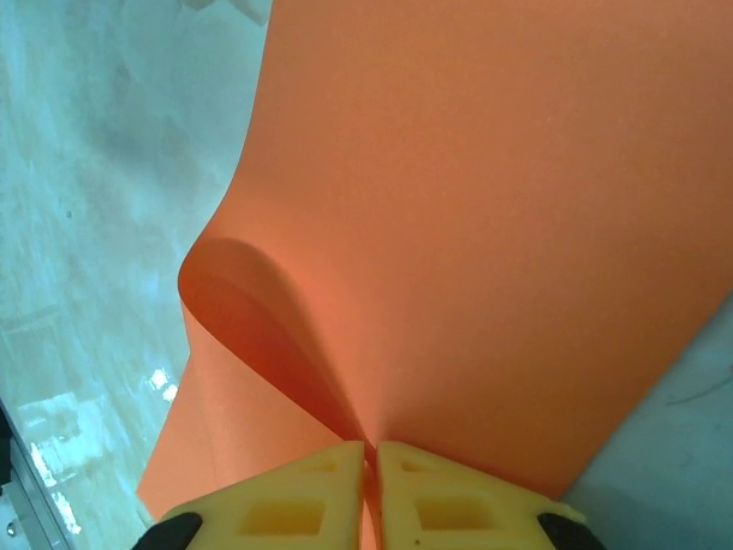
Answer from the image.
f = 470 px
the orange paper at (490,208) depth from viewpoint: 0.07 metres
pixel (244,45) camera distance: 0.11 metres
which nearer pixel (102,399) or pixel (285,417): Pixel (285,417)
pixel (214,63) camera depth: 0.12 metres
